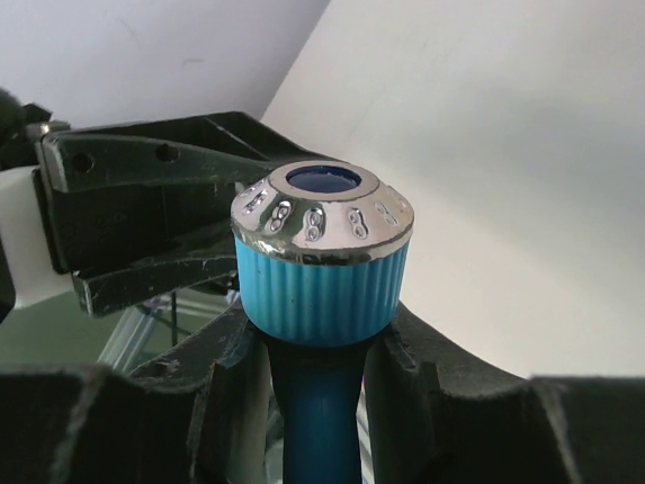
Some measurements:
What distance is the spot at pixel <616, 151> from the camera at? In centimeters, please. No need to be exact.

31 centimeters.

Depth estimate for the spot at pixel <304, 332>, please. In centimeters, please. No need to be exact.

9 centimeters.

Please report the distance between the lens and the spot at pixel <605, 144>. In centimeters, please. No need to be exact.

32 centimeters.

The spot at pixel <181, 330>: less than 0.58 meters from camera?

No.

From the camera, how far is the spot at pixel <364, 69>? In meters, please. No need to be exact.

0.55 meters.

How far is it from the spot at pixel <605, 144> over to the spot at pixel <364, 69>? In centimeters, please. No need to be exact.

31 centimeters.

